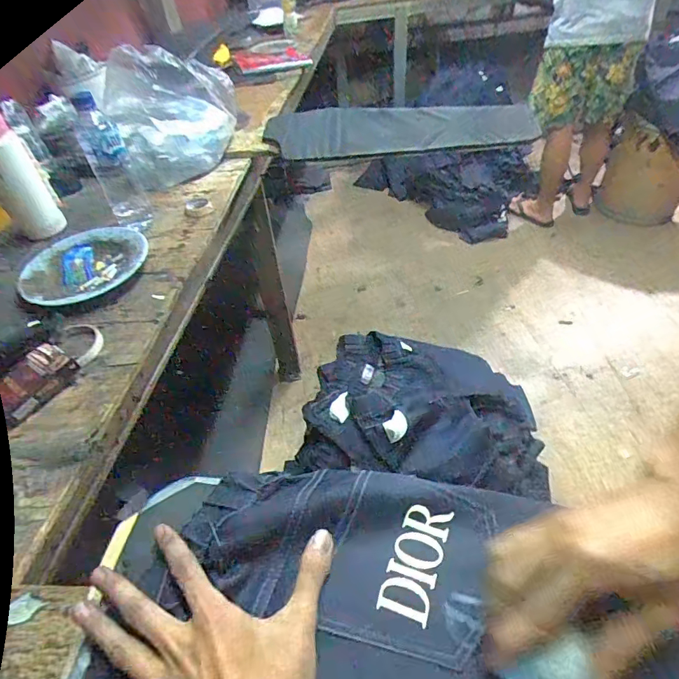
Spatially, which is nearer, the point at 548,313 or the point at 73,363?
the point at 73,363

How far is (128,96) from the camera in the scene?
0.92 m

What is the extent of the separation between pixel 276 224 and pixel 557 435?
1.28 m

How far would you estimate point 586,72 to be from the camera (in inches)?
71.00

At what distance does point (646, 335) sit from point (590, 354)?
0.24m

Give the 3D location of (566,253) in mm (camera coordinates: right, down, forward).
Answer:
(1073, -404, 2125)

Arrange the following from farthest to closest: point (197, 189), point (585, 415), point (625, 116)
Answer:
point (625, 116) > point (585, 415) > point (197, 189)

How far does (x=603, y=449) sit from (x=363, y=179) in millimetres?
1446

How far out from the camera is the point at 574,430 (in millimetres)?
1434

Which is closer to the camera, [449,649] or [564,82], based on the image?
[449,649]

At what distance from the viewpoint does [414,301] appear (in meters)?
1.95

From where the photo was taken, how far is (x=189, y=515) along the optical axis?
14.92 inches

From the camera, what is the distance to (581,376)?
1.57 meters

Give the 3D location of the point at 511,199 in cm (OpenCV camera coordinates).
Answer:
(82.5, -67.3, 216.0)

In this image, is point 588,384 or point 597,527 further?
point 588,384

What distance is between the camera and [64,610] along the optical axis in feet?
1.17

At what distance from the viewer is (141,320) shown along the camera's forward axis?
0.65 metres

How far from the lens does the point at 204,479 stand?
0.41 metres

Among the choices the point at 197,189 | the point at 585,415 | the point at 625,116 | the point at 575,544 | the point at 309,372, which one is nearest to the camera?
the point at 575,544

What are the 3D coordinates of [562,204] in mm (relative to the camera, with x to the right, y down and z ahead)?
(1103, -667, 2223)

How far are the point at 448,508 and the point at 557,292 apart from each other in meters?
1.71

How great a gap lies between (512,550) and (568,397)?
138.5 cm

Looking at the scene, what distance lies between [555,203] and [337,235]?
42.81 inches
